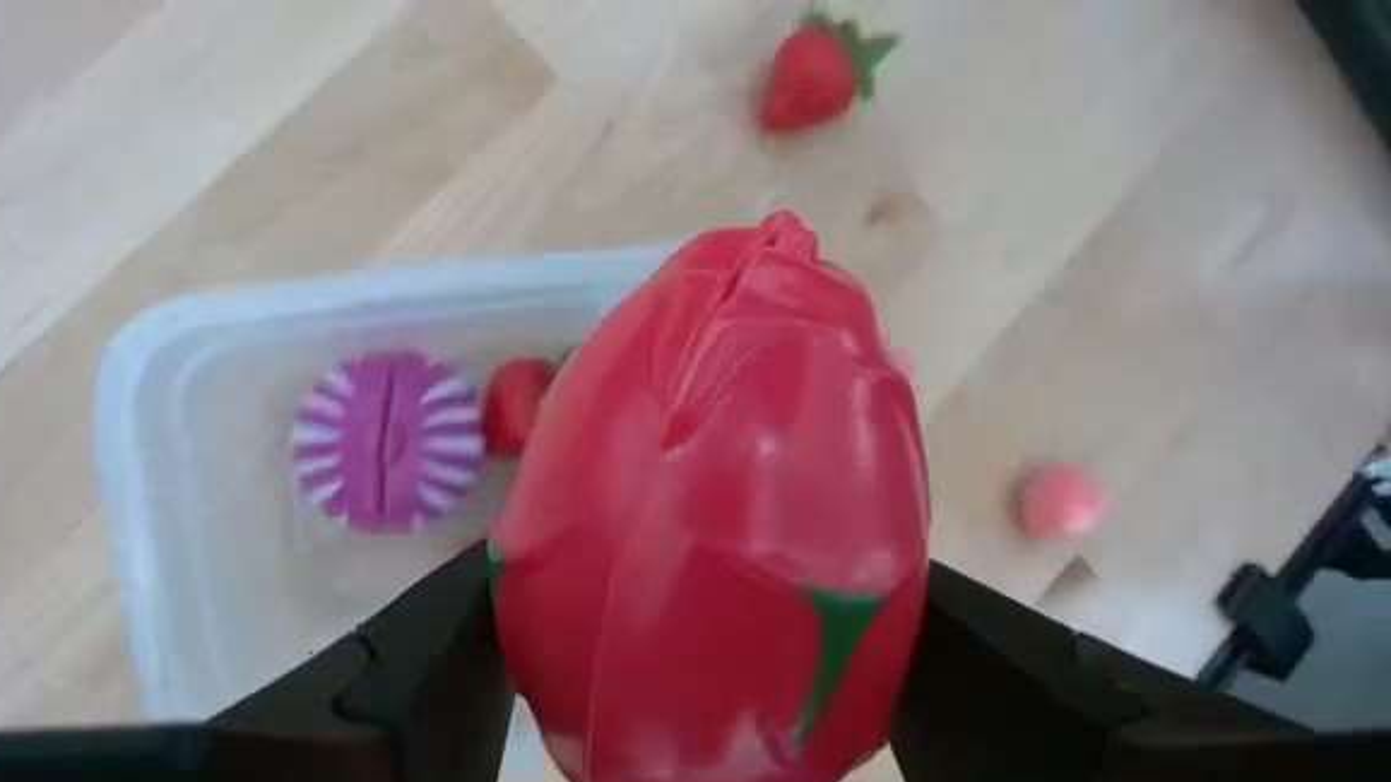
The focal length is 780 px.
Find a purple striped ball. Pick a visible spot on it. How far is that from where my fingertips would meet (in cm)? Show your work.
Where the fingertips would meet: at (699, 575), depth: about 11.0 cm
Purple striped ball: at (388, 417), depth: about 21.7 cm
Ahead = object depth - fingertip depth = 21.7 - 11.0 = 10.7 cm
Right of the fingertips: about -7.7 cm
Down from the fingertips: about -2.5 cm
Straight-line distance = sqrt(ahead^2 + right^2 + down^2) = sqrt(10.7^2 + (-7.7)^2 + (-2.5)^2) = 13.4 cm
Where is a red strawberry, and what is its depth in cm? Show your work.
Location: (826, 58)
Opposite edges: (774, 63), (870, 95)
Apparent size = sqrt((870 - 774)^2 + (95 - 63)^2) = 101 px
Actual size: about 3.6 cm
Distance from the camera = focal length * actual size / apparent size = 780 * 3.6 / 101 = 27.8 cm
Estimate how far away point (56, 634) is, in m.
0.238
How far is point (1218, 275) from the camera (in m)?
0.341
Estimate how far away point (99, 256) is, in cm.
23.6
